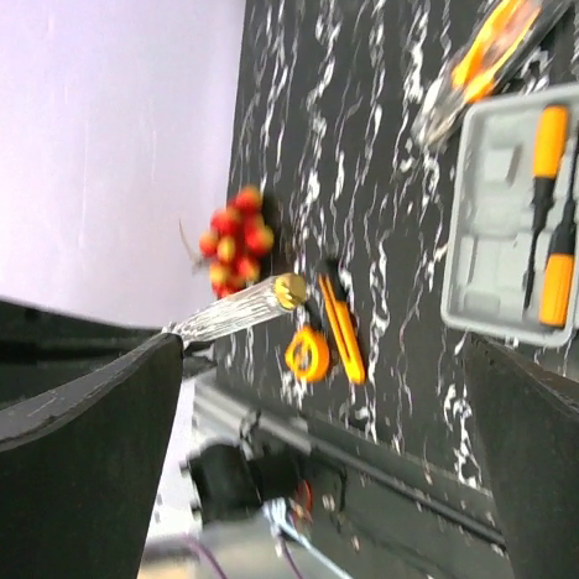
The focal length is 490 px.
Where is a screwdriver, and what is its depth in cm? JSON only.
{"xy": [554, 118], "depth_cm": 37.6}
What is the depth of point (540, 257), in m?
0.386
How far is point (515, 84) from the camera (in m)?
0.429
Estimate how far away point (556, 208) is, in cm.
38.3
